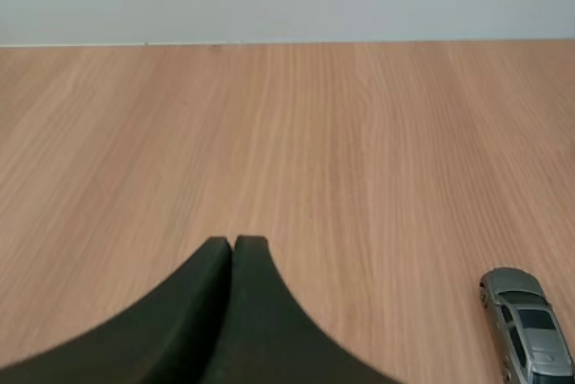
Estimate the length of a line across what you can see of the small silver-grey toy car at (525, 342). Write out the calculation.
Real size ~ 2.6 cm
Opposite edges: (501, 352), (560, 330)
Apparent size = sqrt((560 - 501)**2 + (352 - 330)**2) = 63 px
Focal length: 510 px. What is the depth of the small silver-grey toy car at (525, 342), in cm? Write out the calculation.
Depth = focal length * real size / apparent size = 510 * 2.6 / 63 = 21.0 cm
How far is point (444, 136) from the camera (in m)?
0.358
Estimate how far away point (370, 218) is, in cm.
29.8
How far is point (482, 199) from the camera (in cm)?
30.5
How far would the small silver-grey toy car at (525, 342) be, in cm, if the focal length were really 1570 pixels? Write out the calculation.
Depth = focal length * real size / apparent size = 1570 * 2.6 / 63 = 64.8 cm
